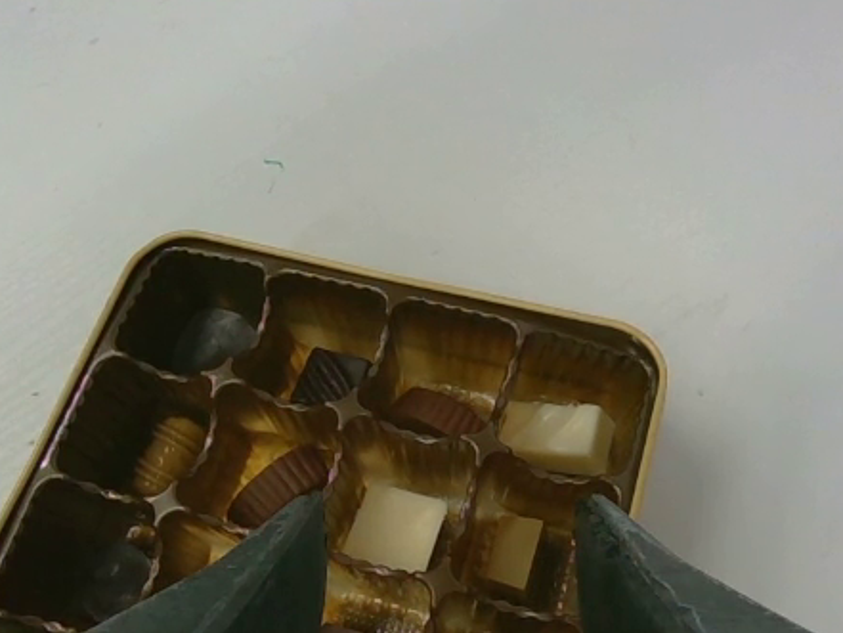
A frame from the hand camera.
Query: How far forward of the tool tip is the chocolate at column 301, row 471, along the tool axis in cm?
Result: ~7.2 cm
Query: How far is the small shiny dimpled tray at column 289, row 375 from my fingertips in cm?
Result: ~15.3 cm
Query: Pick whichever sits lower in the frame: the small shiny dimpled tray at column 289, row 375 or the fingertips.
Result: the fingertips
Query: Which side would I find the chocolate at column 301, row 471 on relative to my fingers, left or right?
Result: left
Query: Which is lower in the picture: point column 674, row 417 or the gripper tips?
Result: the gripper tips
